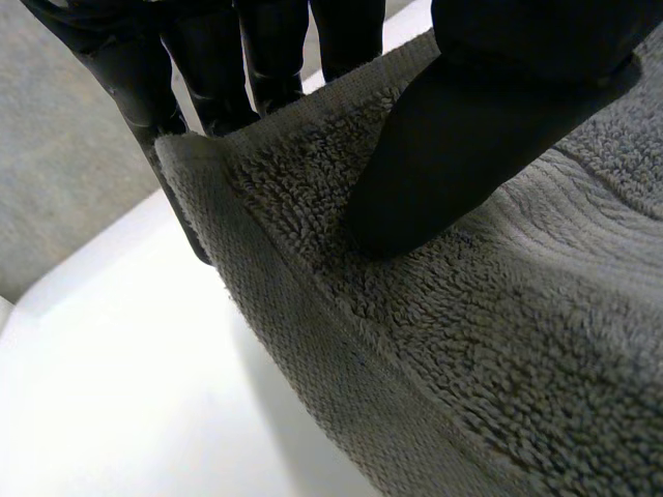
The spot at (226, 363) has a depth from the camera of 8 inches.
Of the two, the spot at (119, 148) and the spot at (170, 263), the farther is the spot at (119, 148).
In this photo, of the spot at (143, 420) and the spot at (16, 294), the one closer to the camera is the spot at (143, 420).
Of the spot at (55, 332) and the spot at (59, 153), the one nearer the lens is the spot at (55, 332).
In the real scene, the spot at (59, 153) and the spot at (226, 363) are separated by 18 inches, point to point.
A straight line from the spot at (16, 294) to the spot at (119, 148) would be 9 inches long.
